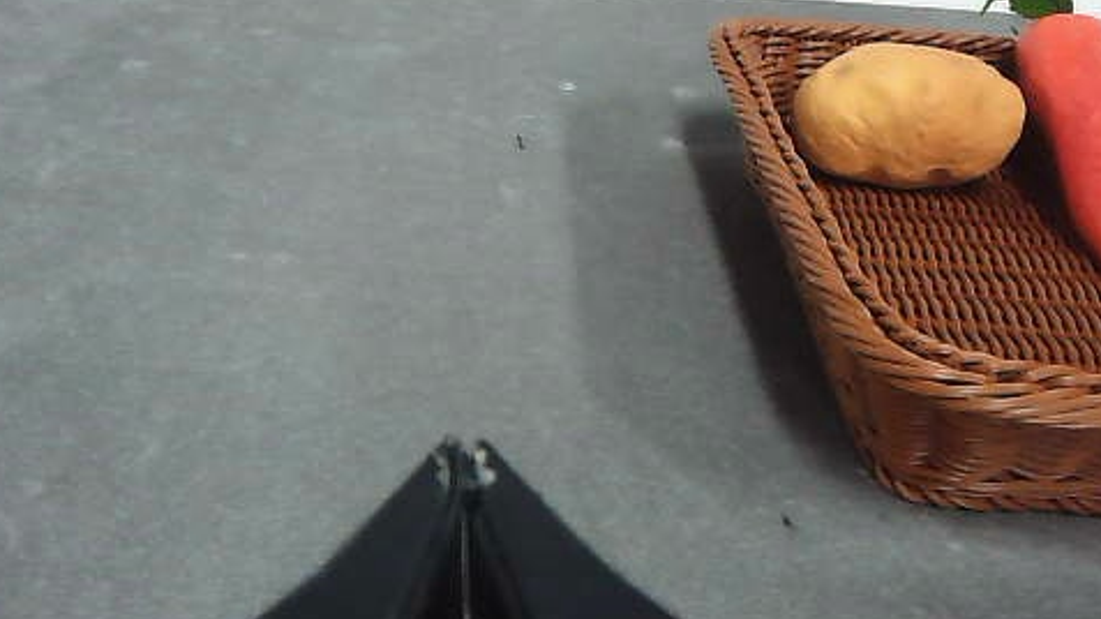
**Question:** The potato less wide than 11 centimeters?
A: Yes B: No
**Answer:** A

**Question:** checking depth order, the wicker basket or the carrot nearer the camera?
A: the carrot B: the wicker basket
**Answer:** B

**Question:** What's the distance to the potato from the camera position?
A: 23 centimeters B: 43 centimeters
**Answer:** B

